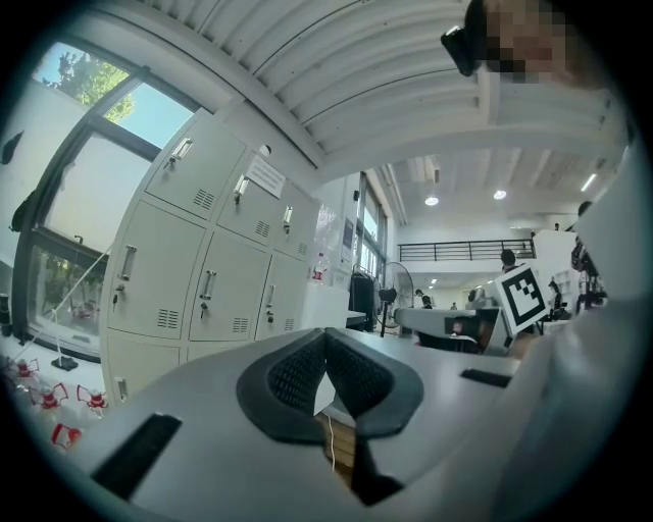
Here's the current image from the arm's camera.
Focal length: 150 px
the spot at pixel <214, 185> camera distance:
0.51m
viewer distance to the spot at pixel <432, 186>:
4.45m
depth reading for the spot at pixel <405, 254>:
6.37m
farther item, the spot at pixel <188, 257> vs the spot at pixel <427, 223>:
The spot at pixel <427, 223>
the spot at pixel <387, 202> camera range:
5.29m
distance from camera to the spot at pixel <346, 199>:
2.45m
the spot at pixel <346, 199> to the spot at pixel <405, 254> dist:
5.14m
